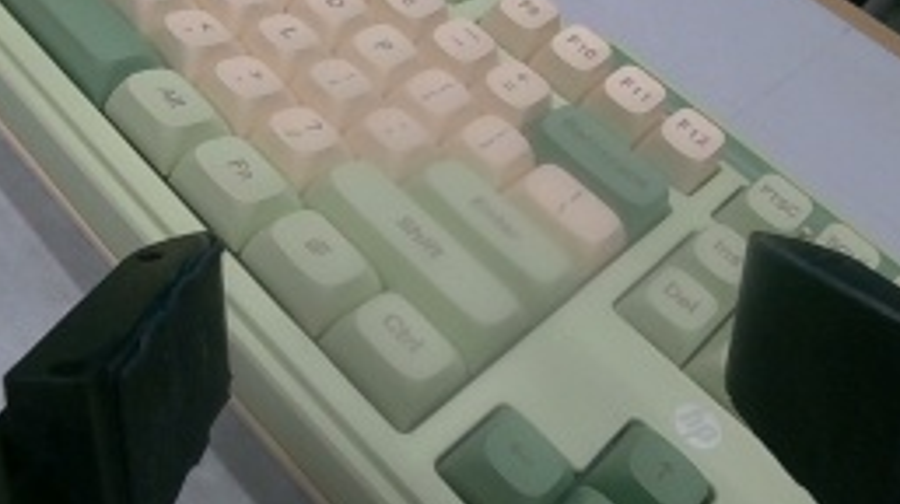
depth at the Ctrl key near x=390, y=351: 13.3 centimetres
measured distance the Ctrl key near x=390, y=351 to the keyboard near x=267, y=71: 7.5 centimetres
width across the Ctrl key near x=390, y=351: 2.2 centimetres
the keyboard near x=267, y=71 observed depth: 17.0 centimetres
